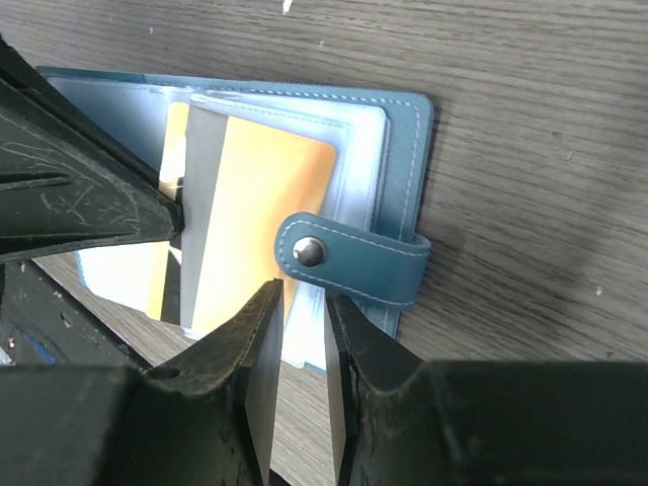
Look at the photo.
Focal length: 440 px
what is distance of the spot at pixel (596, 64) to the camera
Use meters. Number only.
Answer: 0.107
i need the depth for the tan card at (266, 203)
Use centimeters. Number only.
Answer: 14.4
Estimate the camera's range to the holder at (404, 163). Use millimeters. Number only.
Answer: 129
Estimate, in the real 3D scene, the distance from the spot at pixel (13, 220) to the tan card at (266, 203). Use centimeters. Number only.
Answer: 8.3
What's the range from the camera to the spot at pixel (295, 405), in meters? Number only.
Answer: 0.184
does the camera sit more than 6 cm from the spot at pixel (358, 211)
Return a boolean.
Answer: True
